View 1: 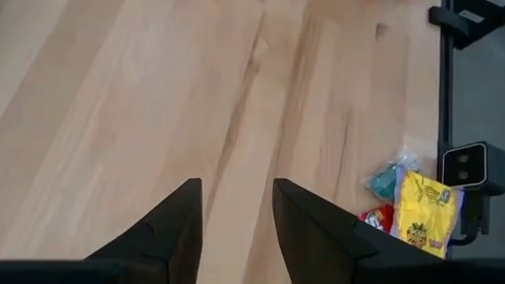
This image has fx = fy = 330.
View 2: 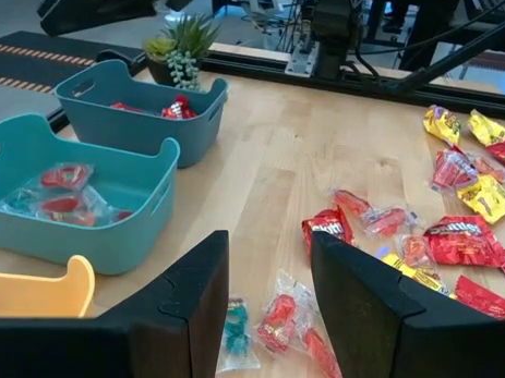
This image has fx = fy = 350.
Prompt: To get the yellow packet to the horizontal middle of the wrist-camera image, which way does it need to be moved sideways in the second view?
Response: left

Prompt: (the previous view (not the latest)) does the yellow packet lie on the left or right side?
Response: right

